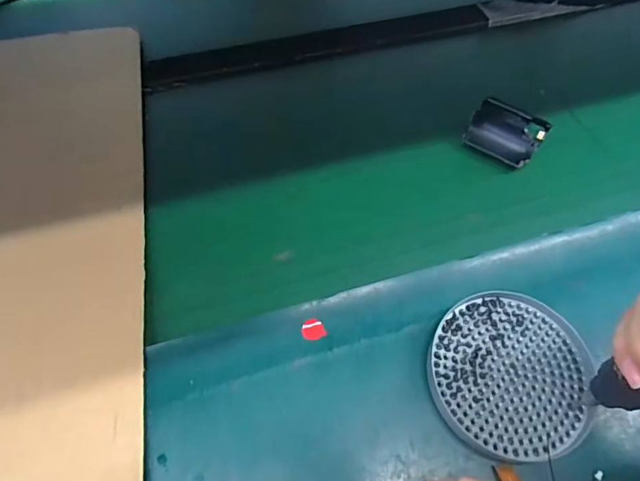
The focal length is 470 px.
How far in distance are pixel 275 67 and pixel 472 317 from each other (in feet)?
1.178

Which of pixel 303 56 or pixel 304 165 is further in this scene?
pixel 303 56

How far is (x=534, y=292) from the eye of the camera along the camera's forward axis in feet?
1.279

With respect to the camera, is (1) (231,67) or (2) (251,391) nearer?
(2) (251,391)

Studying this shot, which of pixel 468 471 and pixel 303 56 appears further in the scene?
pixel 303 56

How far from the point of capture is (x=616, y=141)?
0.483 meters

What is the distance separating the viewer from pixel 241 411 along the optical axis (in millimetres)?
338

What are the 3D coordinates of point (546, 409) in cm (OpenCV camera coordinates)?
(15.8, 11.7, 32.9)

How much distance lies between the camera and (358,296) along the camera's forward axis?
0.374 meters

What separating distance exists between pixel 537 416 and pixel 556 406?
0.016 m

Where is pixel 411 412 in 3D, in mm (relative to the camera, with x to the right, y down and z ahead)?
(65, 121, 338)

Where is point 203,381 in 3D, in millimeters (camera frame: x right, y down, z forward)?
(-85, 102, 348)

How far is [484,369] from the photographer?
0.341 meters

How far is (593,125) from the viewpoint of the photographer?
1.608 ft

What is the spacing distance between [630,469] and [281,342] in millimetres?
254

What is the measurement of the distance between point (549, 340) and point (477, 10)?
1.435ft

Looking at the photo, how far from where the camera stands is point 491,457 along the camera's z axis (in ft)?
1.041

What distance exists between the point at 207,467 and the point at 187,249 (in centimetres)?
17.2

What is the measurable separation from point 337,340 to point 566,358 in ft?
0.554

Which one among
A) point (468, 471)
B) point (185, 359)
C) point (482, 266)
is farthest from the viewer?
point (482, 266)

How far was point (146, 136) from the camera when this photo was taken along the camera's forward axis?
468mm

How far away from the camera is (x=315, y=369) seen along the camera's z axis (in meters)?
0.353

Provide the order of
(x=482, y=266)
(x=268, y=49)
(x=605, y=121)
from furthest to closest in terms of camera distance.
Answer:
(x=268, y=49), (x=605, y=121), (x=482, y=266)
